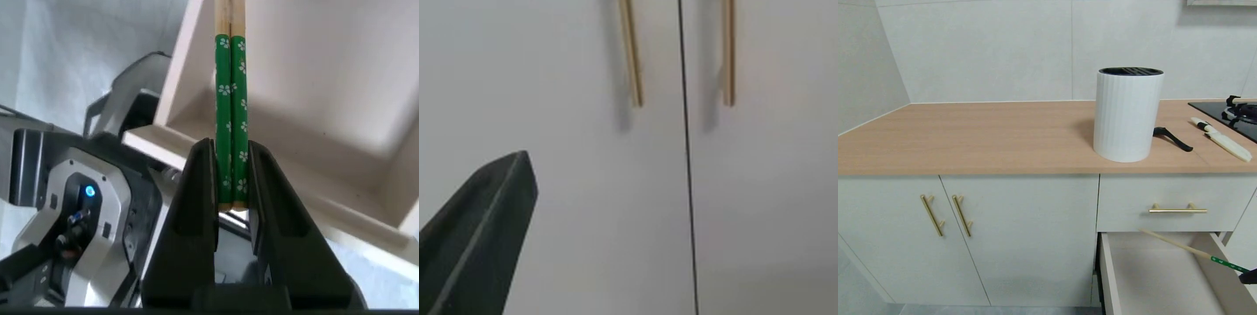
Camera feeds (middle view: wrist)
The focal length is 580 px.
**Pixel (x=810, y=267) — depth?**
61.6cm

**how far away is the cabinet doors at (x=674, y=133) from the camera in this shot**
52.3cm

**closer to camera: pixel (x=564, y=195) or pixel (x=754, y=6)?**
pixel (x=754, y=6)

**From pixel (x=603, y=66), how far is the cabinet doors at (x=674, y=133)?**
8.8cm

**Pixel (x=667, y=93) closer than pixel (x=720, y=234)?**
yes

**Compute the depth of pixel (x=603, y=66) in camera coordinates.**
49.0cm

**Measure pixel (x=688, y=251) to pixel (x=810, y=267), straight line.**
13.9cm

